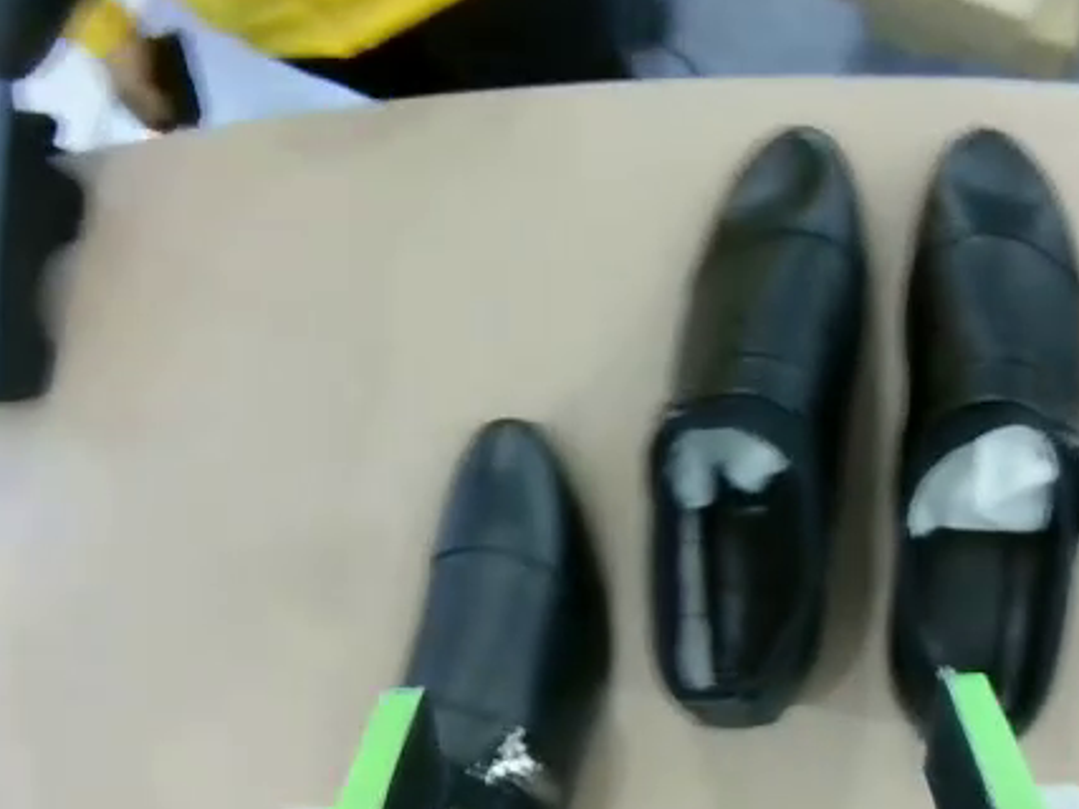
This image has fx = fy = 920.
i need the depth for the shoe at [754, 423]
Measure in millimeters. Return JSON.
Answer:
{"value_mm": 334}
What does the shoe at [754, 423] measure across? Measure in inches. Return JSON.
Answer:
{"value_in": 2.8}
